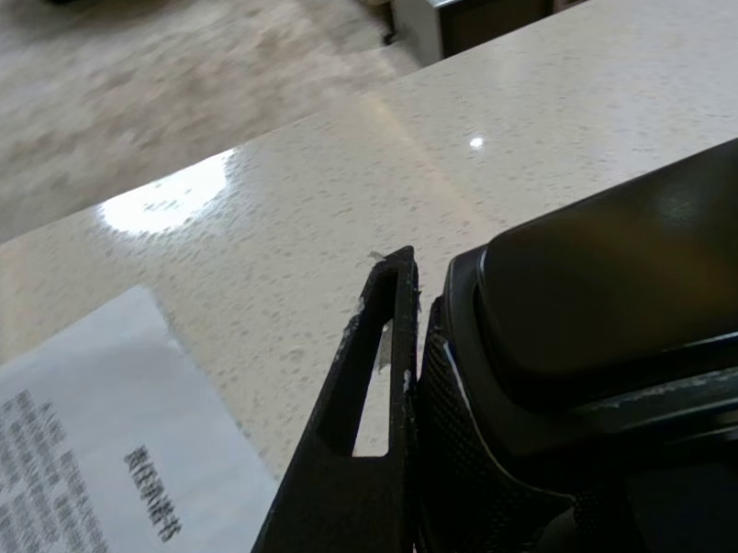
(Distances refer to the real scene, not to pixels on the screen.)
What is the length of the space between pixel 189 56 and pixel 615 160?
2.088 meters

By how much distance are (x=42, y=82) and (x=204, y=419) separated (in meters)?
2.287

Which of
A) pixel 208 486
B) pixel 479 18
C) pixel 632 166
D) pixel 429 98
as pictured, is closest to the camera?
pixel 208 486

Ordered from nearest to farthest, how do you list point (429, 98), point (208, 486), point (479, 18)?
point (208, 486), point (429, 98), point (479, 18)

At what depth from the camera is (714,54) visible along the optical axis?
0.352 metres

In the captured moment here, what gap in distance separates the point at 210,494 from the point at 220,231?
0.151m

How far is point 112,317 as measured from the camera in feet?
1.023

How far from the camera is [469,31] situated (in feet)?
5.234

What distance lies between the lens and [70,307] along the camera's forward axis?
32.5 cm

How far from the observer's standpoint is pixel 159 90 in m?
2.038

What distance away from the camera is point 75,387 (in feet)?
0.940

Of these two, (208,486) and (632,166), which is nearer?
(208,486)

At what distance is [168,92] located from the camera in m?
2.021

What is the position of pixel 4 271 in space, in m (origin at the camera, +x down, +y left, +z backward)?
(-0.002, 0.204, -0.356)

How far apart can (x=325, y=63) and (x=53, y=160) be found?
2.847ft

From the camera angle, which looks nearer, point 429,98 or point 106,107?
point 429,98

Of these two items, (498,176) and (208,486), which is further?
(498,176)

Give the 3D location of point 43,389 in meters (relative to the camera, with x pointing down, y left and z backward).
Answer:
(0.053, 0.149, -0.289)

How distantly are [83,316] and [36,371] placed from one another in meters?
0.034

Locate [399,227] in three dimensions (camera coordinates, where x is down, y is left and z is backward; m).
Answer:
(-0.025, -0.017, -0.314)

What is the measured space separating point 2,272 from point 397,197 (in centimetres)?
22.7

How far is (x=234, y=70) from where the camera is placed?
6.690 feet

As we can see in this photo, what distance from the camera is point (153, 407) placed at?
0.272 m
